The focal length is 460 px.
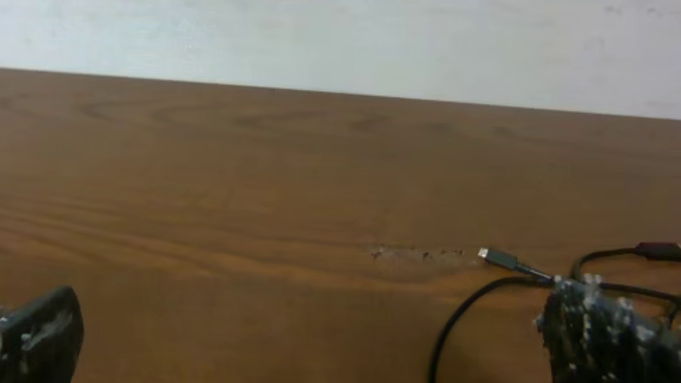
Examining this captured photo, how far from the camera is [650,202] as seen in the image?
1.454 ft

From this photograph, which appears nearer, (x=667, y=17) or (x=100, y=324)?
(x=100, y=324)

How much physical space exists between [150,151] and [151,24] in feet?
0.720

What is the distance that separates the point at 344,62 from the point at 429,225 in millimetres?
283

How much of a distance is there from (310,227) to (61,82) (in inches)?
17.48

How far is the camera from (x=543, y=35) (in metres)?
0.554

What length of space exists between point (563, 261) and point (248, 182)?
0.879 ft

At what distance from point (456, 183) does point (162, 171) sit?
280mm

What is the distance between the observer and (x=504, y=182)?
45.2 centimetres

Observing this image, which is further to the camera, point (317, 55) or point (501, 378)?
point (317, 55)

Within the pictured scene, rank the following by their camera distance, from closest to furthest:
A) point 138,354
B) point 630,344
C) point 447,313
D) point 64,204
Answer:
point 630,344 < point 138,354 < point 447,313 < point 64,204

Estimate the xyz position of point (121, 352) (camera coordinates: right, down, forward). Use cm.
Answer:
(-13.1, 9.7, 26.9)

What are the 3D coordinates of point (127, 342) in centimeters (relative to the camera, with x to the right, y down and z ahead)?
(-13.0, 9.3, 27.4)

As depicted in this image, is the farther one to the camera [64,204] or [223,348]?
[64,204]

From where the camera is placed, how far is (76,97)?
0.543 metres

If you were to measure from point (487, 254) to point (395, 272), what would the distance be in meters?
0.077

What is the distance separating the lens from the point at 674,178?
48.2 centimetres

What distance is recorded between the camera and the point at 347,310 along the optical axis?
0.311 metres

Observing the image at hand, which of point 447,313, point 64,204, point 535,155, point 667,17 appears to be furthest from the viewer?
point 667,17

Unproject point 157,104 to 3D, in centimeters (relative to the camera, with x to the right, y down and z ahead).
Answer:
(-22.6, -10.7, 54.2)

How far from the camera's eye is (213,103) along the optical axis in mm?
552

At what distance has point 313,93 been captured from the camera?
23.32 inches

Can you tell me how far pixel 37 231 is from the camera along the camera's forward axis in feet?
1.134
